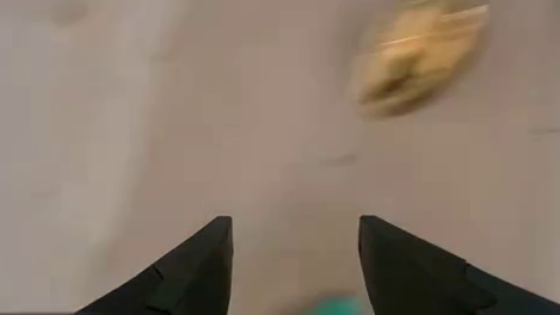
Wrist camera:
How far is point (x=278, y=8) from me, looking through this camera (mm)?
191 mm
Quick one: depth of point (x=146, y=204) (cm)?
17.1 cm
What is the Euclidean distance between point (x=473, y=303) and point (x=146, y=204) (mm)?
142 mm
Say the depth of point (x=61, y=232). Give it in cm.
16.7 cm
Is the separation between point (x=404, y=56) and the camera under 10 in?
yep
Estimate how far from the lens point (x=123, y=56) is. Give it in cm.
18.3 cm
